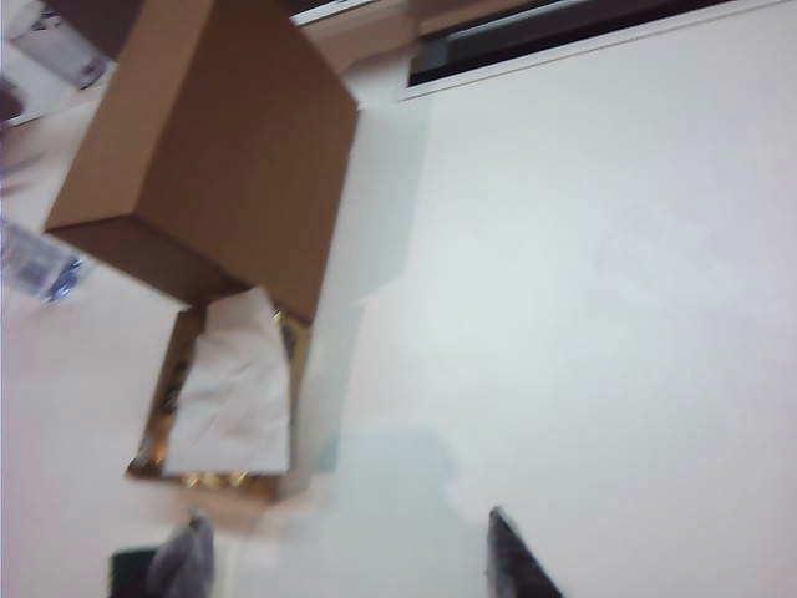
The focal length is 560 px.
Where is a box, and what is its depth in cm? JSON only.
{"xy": [203, 183], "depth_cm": 36.8}
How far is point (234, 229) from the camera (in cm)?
38.9
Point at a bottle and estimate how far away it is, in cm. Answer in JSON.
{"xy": [40, 267], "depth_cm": 61.3}
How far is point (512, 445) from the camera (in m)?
0.354
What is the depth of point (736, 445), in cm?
30.3
